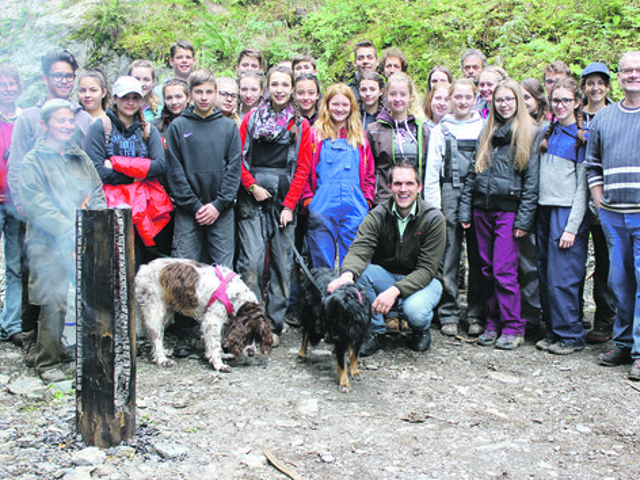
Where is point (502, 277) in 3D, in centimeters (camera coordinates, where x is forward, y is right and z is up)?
(541, 176, -36)

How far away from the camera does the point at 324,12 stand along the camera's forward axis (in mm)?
12443

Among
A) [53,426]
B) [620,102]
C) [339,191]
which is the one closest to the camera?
[53,426]

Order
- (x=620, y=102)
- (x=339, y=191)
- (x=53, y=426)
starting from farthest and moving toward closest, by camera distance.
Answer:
(x=339, y=191) > (x=620, y=102) > (x=53, y=426)

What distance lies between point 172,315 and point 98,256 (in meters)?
1.90

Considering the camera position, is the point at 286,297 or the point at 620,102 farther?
the point at 286,297

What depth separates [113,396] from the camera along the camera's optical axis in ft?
11.2

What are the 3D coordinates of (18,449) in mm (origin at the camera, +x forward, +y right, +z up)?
(3416, -1705, -1186)

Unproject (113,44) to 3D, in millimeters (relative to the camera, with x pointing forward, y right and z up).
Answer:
(11925, -4231, 4030)

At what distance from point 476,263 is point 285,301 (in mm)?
1992

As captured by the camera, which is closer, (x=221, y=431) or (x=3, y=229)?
(x=221, y=431)

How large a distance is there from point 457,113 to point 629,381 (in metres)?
2.97

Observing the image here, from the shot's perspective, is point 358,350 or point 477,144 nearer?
point 358,350

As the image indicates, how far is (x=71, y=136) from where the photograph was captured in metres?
4.70

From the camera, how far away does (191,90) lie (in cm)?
536

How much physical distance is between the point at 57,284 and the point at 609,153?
14.9 ft

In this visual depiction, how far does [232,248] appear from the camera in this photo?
5502mm

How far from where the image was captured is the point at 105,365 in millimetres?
3404

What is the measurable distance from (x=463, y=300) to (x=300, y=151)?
2853 millimetres

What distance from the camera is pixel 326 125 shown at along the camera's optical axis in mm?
5579

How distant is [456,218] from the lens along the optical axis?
18.5 ft

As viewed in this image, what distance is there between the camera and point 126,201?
511 cm

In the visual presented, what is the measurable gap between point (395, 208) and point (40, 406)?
10.3 ft
